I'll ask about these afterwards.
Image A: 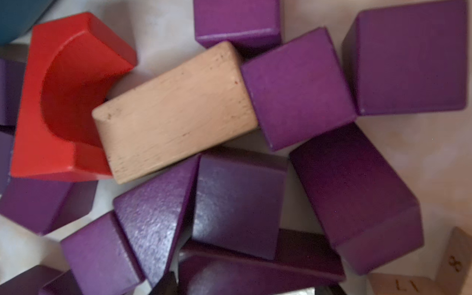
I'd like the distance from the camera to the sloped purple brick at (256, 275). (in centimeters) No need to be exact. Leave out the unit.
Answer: 9
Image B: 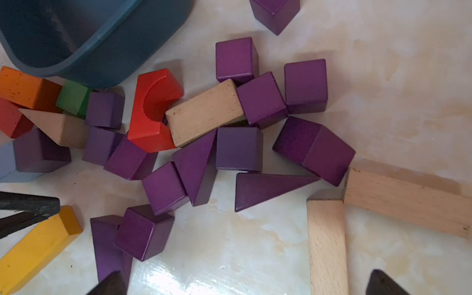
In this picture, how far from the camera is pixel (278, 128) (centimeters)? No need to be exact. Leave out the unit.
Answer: 20
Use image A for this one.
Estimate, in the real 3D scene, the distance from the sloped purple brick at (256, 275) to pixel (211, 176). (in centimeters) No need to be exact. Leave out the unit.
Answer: 3
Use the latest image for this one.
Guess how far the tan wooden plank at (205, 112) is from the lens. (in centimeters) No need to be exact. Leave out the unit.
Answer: 19
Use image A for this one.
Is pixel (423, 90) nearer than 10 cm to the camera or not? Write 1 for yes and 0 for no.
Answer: 1
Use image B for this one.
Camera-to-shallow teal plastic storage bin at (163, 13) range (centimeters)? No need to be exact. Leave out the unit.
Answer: 21
